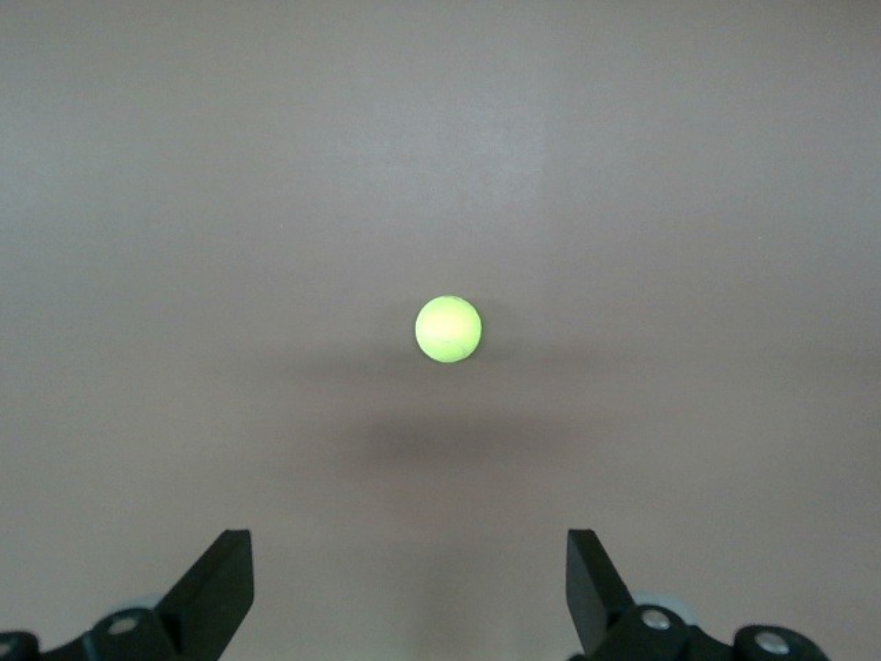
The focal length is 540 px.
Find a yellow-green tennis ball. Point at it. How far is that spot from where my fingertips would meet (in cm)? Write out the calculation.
Where the fingertips would meet: pixel (411, 538), depth ≈ 16.4 cm
Yellow-green tennis ball: pixel (448, 322), depth ≈ 51.3 cm
Ahead = object depth − fingertip depth = 51.3 − 16.4 = 34.9 cm
Right of the fingertips ≈ 1.4 cm
Down from the fingertips ≈ -7.5 cm
Total distance = √(ahead² + right² + down²) = √(34.9² + 1.4² + (-7.5)²) = 35.7 cm
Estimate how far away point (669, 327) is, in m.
0.558
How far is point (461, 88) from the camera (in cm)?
52.2
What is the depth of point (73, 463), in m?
0.605
